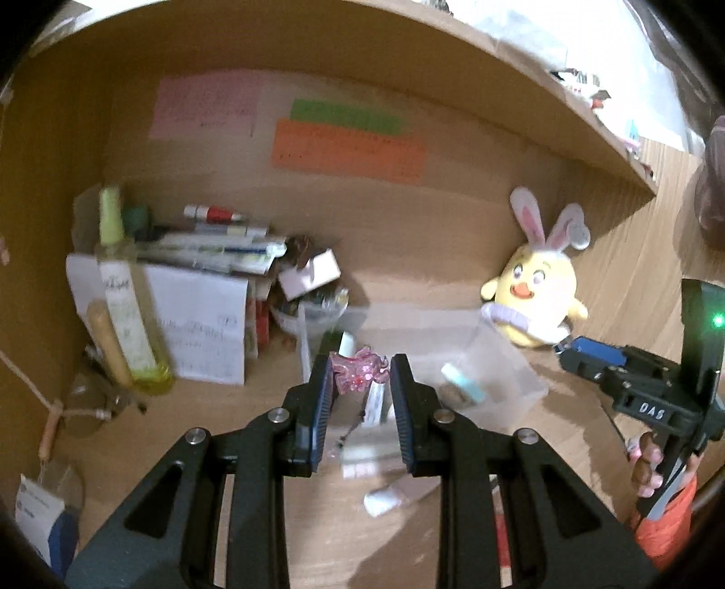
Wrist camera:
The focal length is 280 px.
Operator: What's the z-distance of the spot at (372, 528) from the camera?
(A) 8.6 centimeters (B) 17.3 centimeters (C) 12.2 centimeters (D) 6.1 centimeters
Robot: (B)
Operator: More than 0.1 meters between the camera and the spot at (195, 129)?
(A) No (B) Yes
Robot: (B)
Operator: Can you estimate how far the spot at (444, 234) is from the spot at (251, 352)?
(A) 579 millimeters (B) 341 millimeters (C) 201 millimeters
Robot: (B)
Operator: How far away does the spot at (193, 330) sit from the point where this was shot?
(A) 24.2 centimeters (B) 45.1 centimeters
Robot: (A)
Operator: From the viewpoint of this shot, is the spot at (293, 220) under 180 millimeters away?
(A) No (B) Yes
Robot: (A)
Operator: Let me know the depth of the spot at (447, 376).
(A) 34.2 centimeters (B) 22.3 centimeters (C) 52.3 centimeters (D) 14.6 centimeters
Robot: (A)
